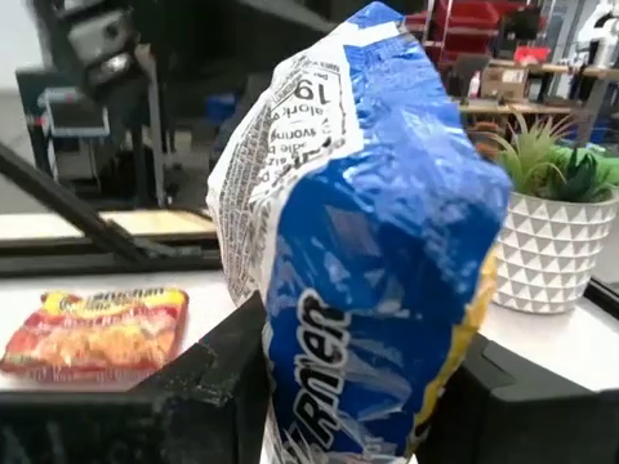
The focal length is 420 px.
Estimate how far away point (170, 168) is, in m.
2.933
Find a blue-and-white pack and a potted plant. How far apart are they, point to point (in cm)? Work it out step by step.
Blue-and-white pack: at (356, 200), depth: about 5.6 cm
Potted plant: at (566, 178), depth: about 38.4 cm
Difference across the image: about 25.8 cm
Depth difference = 38.4 - 5.6 = 32.8 cm
Distance = sqrt(difference across the image^2 + depth difference^2) = sqrt(25.8^2 + 32.8^2) = 41.7 cm
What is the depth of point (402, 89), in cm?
7.3
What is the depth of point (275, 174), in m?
0.071
